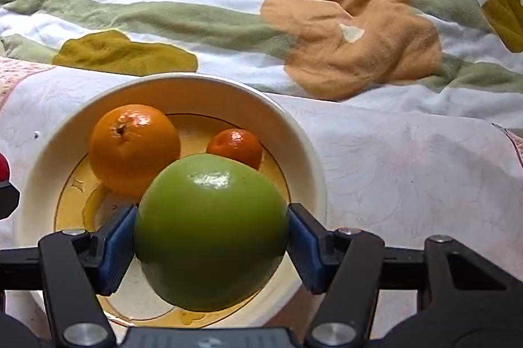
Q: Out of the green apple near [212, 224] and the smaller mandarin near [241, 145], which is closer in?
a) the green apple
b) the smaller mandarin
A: a)
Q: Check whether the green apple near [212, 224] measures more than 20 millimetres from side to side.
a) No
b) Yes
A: b)
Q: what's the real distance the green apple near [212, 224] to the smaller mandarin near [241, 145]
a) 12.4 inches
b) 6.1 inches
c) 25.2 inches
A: b)
